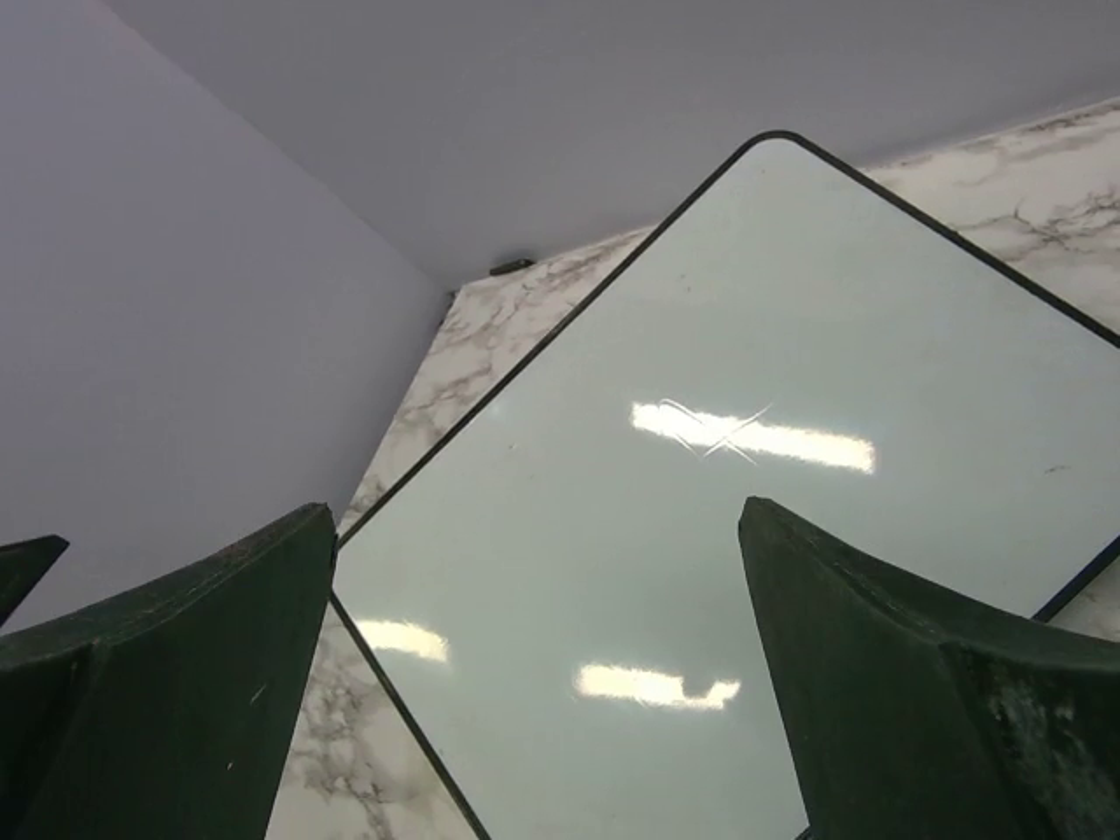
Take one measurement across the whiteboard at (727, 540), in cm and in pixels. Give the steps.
Physical size ≈ 41.3 cm
Edge pixels: (464, 795), (1008, 270)
Size in pixels = √((1008 − 464)² + (795 − 270)²) = 756 px
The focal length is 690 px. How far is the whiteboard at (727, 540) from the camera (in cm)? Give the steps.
Depth = focal length × physical size ÷ size in pixels = 690 × 41.3 ÷ 756 = 37.7 cm
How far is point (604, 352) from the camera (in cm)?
42.9
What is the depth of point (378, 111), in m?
0.76
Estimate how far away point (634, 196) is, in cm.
74.2
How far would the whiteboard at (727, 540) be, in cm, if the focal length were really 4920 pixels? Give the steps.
Depth = focal length × physical size ÷ size in pixels = 4920 × 41.3 ÷ 756 = 268.8 cm
